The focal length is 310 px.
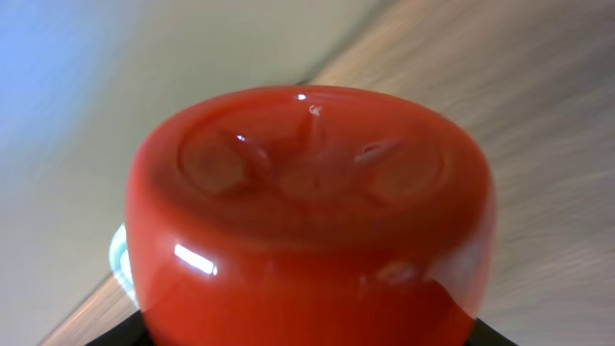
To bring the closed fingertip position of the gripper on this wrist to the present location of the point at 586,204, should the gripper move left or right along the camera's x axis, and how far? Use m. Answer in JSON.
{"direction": "right", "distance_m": 0.129}

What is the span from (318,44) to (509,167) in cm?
13.6

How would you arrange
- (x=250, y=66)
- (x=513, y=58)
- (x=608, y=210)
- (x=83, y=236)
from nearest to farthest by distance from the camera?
(x=608, y=210) < (x=513, y=58) < (x=250, y=66) < (x=83, y=236)

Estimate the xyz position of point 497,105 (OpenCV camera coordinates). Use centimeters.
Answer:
(10.2, -3.5, 16.3)

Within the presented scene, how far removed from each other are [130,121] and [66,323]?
1.221 ft

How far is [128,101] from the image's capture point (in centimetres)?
18.5

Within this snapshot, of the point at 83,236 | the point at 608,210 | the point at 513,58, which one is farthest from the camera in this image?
the point at 83,236

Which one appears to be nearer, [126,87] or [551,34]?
[551,34]

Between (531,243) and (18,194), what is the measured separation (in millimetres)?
312

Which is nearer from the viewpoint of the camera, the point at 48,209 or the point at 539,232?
the point at 539,232

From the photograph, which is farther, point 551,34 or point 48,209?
point 48,209

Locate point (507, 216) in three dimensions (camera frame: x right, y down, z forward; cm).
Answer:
(10.3, 2.3, 15.7)

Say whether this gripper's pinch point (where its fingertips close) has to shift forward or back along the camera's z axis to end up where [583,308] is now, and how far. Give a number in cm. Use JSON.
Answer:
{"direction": "forward", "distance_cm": 4.5}

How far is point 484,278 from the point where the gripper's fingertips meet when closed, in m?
0.114

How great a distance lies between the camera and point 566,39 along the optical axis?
149mm

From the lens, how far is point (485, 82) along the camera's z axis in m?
0.167

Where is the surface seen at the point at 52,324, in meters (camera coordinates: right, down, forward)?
(-0.326, 0.197, 0.399)

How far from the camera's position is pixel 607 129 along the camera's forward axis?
0.139m

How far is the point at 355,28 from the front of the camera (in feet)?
0.686

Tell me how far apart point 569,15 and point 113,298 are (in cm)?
45.3

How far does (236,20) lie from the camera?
17.4 centimetres

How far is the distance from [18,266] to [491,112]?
1.242 ft

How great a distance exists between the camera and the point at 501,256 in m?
0.157

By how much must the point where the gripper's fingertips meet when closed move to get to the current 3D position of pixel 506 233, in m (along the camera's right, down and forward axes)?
(0.103, -0.004, 0.062)

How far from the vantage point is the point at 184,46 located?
0.569ft

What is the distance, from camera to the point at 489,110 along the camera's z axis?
0.165 meters
